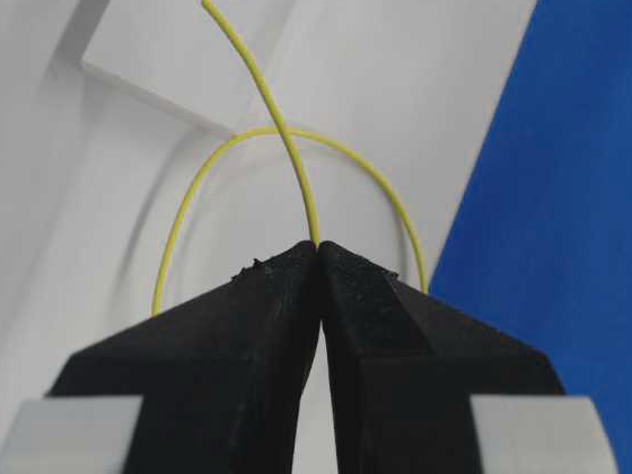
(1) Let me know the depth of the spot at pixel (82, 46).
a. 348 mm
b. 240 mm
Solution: b
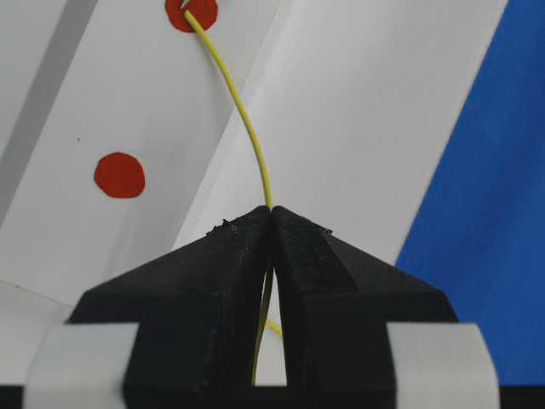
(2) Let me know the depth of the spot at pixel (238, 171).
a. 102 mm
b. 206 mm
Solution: b
